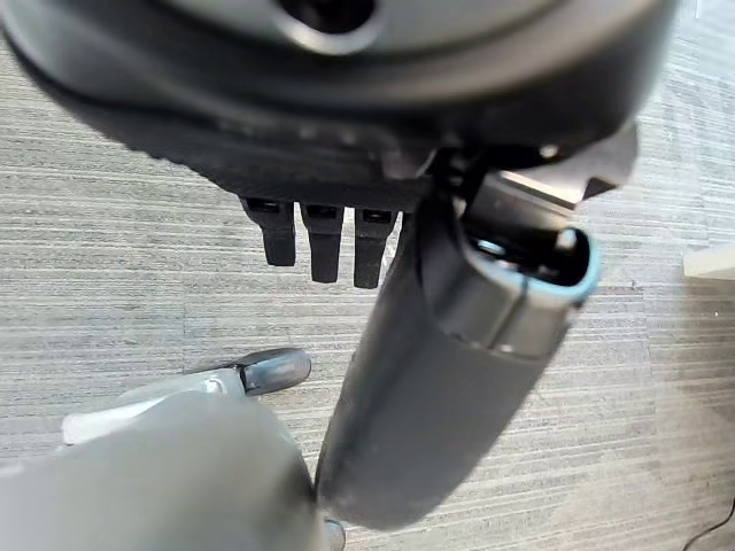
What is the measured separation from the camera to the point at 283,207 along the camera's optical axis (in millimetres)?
112

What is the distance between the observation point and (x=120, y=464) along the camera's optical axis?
0.320 ft

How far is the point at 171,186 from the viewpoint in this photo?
63.8cm

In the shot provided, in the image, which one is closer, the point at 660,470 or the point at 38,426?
the point at 38,426

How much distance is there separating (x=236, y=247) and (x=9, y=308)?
1.179 ft

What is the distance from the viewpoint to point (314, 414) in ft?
2.098

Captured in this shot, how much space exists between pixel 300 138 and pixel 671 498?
110.8cm

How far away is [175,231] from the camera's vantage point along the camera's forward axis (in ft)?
2.062

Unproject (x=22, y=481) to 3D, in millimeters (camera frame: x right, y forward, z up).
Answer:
(-91, 85, -48)

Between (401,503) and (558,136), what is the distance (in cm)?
8.2

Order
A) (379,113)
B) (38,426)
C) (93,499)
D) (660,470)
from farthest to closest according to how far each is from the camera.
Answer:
(660,470), (38,426), (93,499), (379,113)

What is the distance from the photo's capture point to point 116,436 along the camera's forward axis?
0.113m

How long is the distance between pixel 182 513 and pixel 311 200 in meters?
0.125

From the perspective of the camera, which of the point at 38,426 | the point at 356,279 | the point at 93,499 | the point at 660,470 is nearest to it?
the point at 93,499

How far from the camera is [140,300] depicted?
1.970ft

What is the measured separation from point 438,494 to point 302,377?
1.887 ft

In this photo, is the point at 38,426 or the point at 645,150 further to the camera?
the point at 645,150

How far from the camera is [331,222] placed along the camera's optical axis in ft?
0.440

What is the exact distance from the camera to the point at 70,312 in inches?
22.60

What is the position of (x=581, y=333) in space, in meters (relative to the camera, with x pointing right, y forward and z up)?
(0.448, 0.787, -0.099)

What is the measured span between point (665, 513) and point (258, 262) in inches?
40.92

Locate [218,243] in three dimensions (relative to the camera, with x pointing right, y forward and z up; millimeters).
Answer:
(-305, 643, 85)

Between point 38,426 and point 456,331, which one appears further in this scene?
point 38,426
